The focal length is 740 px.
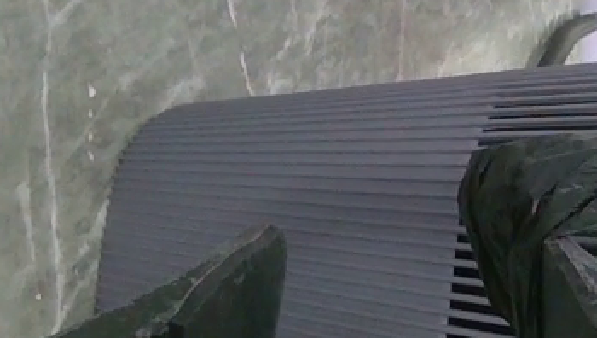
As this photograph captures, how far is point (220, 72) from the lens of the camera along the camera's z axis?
1.413 feet

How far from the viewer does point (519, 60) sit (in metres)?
0.747

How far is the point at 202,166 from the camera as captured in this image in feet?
1.142

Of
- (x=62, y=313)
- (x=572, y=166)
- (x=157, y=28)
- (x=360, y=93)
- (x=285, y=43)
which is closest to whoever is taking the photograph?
(x=572, y=166)

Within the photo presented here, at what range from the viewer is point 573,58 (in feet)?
2.883

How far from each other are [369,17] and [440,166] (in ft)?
0.969

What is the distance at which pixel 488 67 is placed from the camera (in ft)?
2.264

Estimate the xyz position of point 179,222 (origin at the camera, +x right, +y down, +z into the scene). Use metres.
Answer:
(-0.051, 0.024, 0.345)

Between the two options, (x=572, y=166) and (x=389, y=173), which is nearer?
(x=572, y=166)

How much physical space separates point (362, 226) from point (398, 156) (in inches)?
1.17

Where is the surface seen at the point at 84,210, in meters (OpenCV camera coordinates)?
(-0.098, 0.019, 0.370)

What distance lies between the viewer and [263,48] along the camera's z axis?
455 millimetres

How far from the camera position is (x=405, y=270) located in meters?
0.256

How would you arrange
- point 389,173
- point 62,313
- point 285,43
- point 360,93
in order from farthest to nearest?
point 285,43
point 62,313
point 360,93
point 389,173

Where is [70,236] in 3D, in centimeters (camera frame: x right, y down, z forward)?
(-10.3, 3.1, 36.5)

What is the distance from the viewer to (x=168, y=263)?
0.344m

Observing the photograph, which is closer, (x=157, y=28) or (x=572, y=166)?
(x=572, y=166)

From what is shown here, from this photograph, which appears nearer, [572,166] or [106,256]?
[572,166]

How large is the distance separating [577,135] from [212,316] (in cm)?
13.3

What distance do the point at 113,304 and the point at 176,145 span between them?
8.0 cm

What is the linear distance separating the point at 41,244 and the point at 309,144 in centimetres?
13.2

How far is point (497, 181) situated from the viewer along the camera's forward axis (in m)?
0.202

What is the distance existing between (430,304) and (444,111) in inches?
3.00
